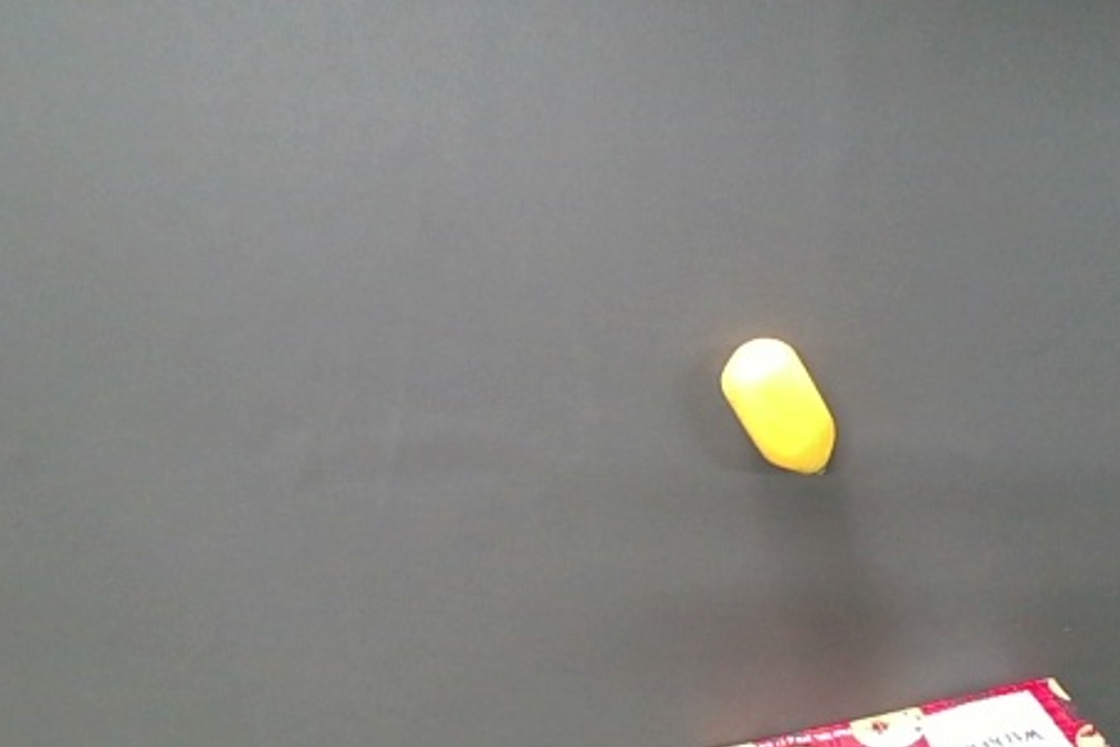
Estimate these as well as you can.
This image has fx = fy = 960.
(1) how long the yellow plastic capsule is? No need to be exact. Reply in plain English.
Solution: About 3 inches, I think.
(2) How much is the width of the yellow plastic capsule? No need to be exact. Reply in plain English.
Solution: I'd estimate 2 inches.
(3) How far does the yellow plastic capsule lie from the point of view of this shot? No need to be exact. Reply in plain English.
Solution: The camera is 21 inches from the yellow plastic capsule.
